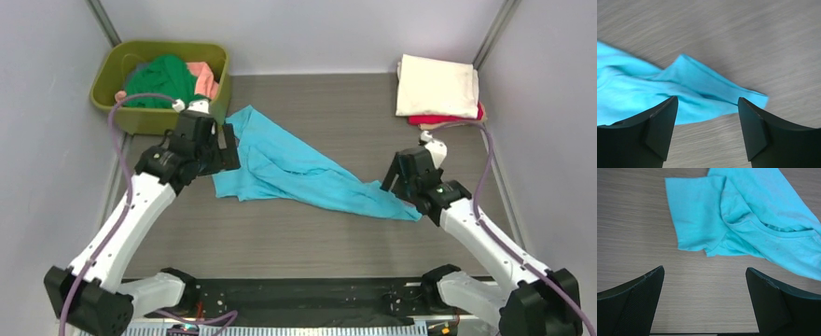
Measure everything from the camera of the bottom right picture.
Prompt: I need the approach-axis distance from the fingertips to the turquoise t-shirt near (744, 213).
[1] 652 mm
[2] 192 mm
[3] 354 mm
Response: 2

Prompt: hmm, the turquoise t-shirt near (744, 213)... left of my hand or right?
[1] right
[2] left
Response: 1

